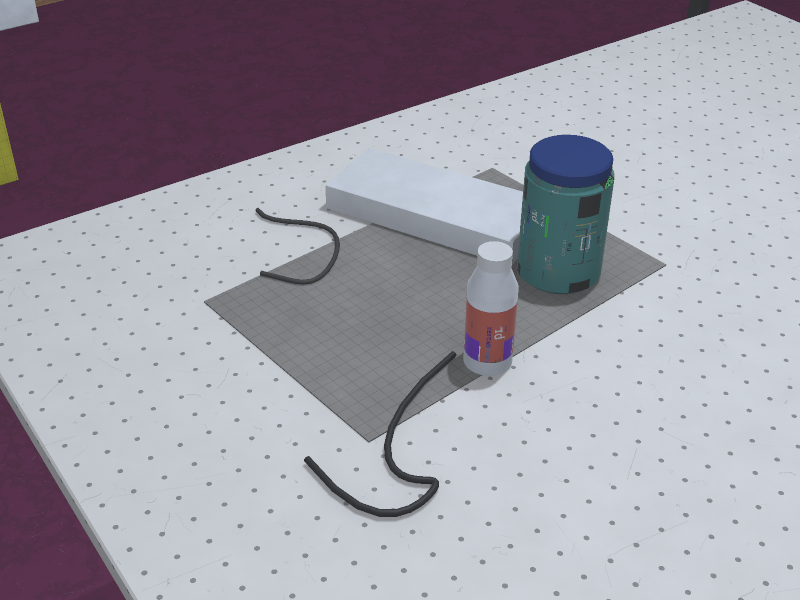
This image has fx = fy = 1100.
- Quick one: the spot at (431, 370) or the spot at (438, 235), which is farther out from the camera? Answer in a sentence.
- The spot at (438, 235) lies farther out.
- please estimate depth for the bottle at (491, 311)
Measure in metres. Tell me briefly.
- Somewhere near 0.959 m.
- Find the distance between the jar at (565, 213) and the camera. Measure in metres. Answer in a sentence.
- Its depth is about 1.038 m.
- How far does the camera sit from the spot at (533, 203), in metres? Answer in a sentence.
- The camera is 1.053 m from the spot at (533, 203).
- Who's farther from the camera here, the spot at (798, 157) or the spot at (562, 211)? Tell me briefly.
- The spot at (798, 157), I'd say.
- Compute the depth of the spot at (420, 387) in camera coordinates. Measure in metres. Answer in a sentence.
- I'd say 0.984 m.
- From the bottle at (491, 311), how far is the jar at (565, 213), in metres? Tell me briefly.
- roughly 0.142 m
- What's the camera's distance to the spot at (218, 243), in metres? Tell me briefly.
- Somewhere near 1.174 m.
